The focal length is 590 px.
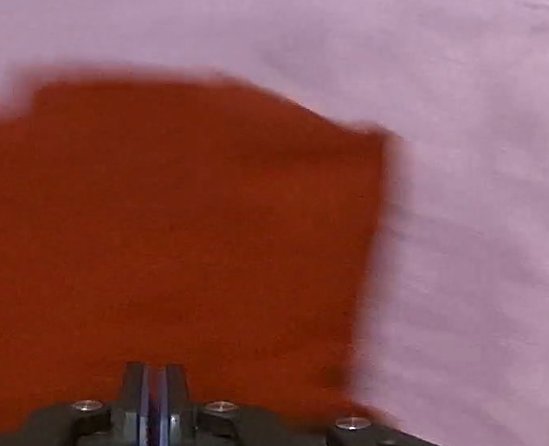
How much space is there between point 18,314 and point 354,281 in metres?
0.112

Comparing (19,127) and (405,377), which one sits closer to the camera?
(405,377)

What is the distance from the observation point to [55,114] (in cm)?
27.8

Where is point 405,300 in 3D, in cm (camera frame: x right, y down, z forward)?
(4.7, 2.7, 20.8)

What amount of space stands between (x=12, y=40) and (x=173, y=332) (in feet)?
0.988

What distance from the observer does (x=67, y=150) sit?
0.258 metres

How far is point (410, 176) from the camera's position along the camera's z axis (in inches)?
10.39

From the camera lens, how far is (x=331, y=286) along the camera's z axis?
193 millimetres

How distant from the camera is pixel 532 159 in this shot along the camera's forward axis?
27.5 cm

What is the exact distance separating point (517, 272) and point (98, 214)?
0.164 metres

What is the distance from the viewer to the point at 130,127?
267mm

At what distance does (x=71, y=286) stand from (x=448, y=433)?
0.434 feet

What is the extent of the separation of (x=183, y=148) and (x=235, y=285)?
8.1cm

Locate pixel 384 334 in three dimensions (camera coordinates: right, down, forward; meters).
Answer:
(0.037, 0.036, 0.197)

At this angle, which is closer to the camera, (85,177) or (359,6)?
(85,177)

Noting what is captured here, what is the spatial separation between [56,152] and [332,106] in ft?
0.460

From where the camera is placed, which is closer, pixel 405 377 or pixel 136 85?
pixel 405 377

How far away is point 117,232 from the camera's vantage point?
0.716 ft

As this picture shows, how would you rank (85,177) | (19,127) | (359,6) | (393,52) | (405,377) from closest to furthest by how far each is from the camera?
(405,377) → (85,177) → (19,127) → (393,52) → (359,6)

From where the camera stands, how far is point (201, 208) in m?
0.227

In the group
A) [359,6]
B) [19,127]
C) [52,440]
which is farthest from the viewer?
[359,6]

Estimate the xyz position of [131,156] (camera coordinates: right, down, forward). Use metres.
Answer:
(-0.061, -0.029, 0.252)

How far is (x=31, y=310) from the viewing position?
0.617 feet
